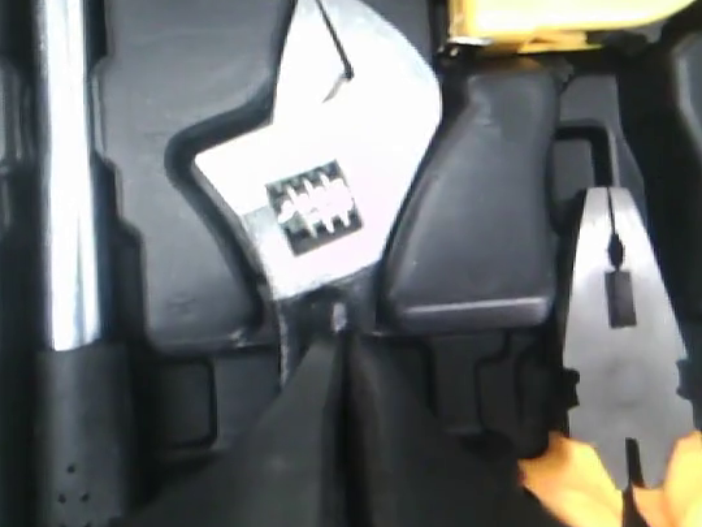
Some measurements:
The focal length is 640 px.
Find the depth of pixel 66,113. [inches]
Roughly 4.5 in
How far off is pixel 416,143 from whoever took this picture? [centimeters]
Roughly 11.8 cm
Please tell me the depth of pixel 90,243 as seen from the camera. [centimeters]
Roughly 11.6 cm
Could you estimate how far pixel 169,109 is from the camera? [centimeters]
Roughly 11.4 cm
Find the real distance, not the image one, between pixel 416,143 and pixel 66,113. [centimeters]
Roughly 6.4 cm
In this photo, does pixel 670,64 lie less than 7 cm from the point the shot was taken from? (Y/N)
N
